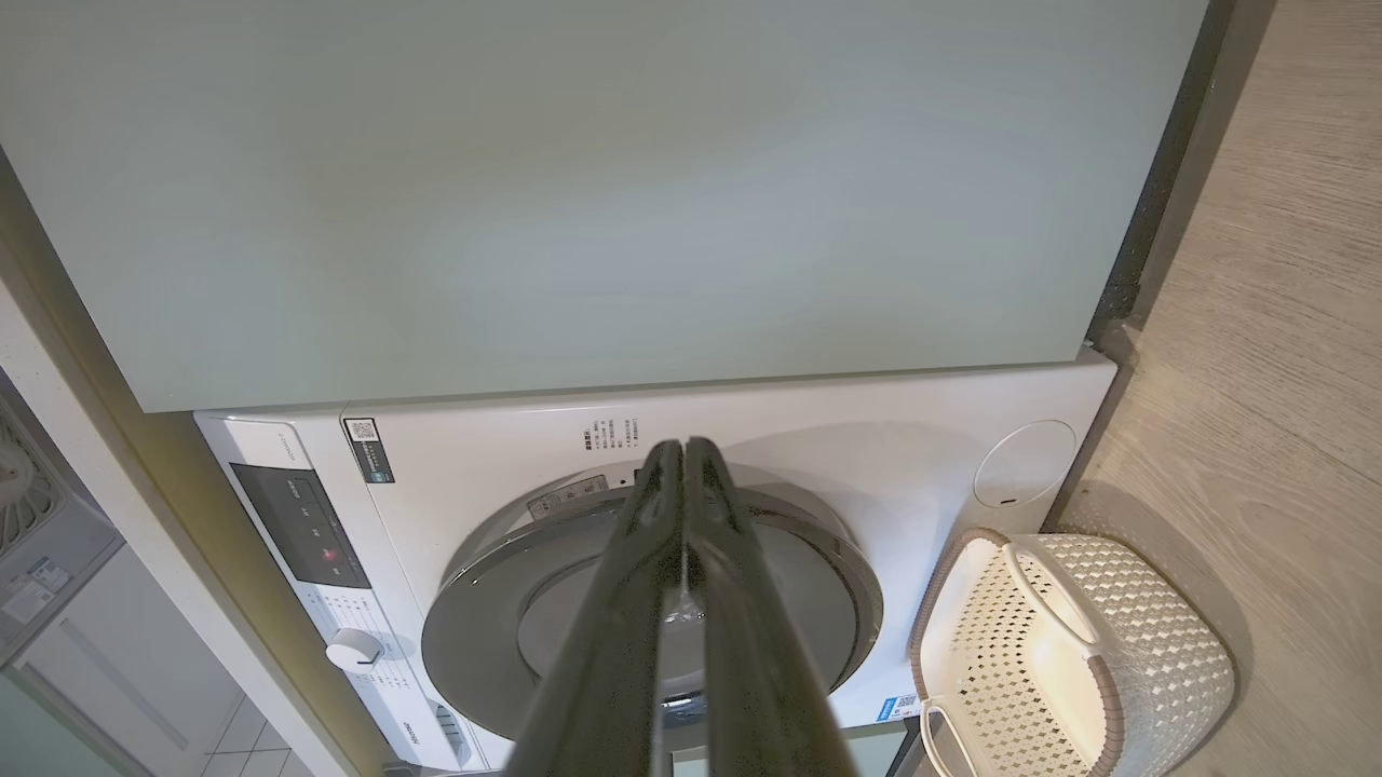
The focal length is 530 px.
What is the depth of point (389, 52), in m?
0.294
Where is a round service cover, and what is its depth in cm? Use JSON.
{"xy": [505, 608], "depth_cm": 50.6}
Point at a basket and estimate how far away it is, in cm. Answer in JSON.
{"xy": [1043, 654], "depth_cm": 60.6}
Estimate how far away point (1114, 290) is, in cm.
45.7
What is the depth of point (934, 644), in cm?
62.9
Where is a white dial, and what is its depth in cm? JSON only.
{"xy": [352, 649], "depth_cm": 54.1}
